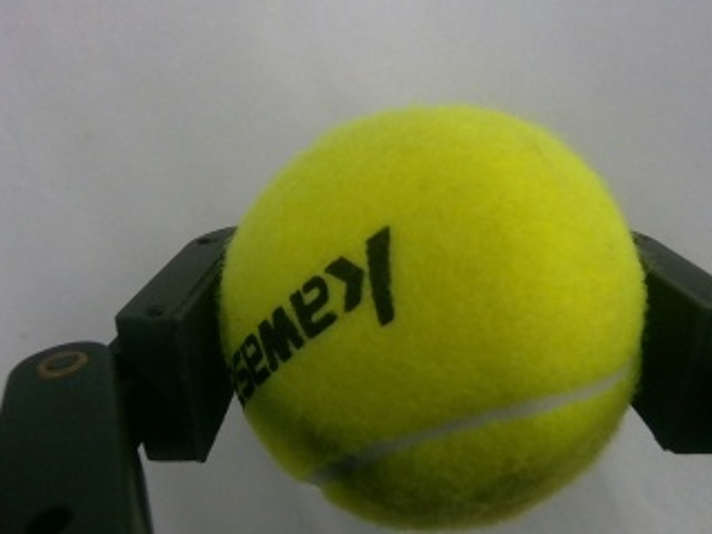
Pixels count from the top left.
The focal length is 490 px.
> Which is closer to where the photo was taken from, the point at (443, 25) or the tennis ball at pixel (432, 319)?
The tennis ball at pixel (432, 319).
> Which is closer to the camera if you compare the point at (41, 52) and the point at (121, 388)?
The point at (121, 388).
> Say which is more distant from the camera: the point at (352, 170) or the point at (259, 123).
The point at (259, 123).
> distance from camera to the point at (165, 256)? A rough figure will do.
141mm.
